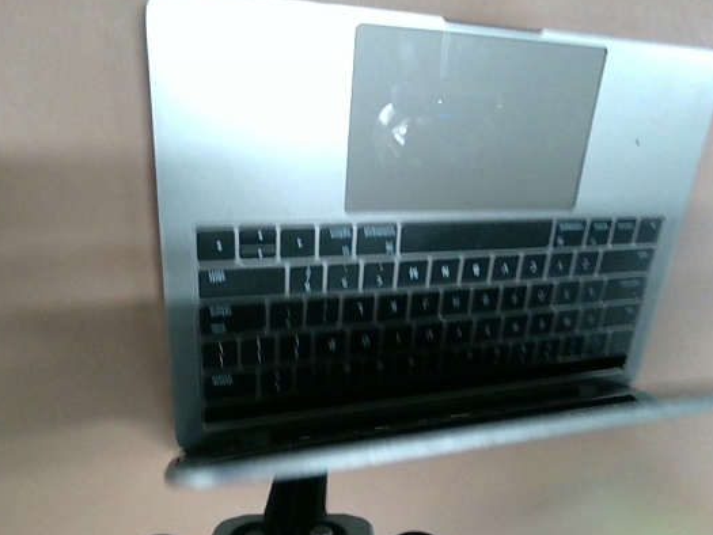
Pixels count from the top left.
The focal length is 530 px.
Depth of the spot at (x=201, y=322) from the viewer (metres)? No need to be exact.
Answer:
0.25 metres
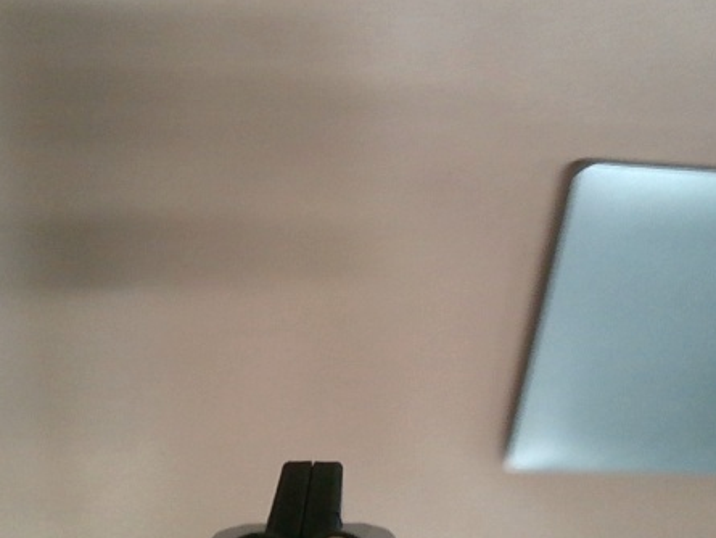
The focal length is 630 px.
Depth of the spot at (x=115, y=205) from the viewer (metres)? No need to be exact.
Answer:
0.32 metres
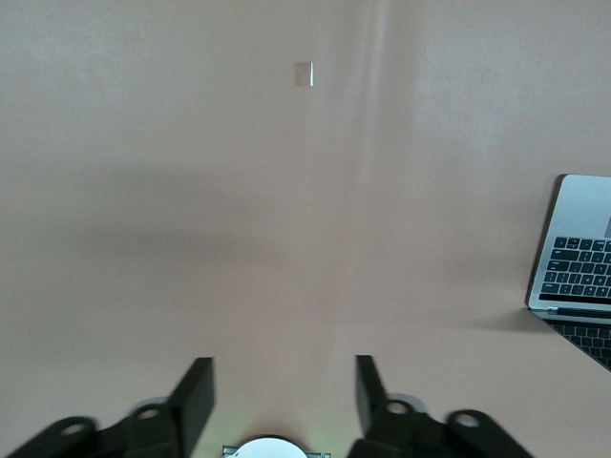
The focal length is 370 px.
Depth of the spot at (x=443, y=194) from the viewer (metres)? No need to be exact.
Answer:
0.53 metres
